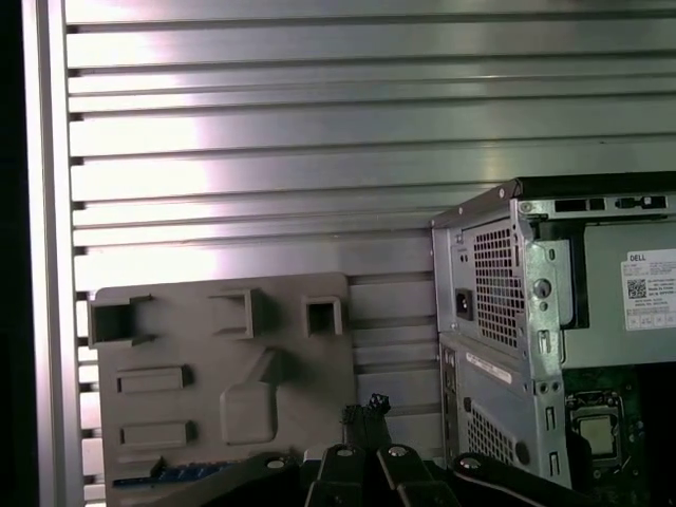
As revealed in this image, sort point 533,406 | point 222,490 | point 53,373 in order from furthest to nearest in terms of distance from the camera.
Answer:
1. point 53,373
2. point 533,406
3. point 222,490

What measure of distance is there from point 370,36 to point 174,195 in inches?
9.01

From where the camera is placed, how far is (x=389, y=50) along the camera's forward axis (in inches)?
15.03

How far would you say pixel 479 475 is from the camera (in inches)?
4.33

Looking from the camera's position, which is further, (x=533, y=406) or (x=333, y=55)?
(x=333, y=55)

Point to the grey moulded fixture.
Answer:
[212,360]

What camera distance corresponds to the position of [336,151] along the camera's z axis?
1.237ft

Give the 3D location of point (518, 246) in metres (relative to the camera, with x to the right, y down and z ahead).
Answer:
(0.093, -0.006, 0.214)

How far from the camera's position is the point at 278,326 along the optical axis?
0.364 meters

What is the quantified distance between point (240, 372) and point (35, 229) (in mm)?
219

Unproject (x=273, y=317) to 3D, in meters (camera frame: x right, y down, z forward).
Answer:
(-0.055, 0.050, 0.364)

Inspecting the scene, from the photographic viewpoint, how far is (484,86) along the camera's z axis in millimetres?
385

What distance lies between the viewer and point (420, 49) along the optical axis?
0.383m

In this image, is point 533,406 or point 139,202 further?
point 139,202

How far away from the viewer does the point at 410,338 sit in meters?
0.375

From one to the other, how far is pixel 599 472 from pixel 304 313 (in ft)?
0.966

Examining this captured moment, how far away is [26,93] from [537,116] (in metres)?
0.462

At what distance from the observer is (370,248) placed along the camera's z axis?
0.376 metres
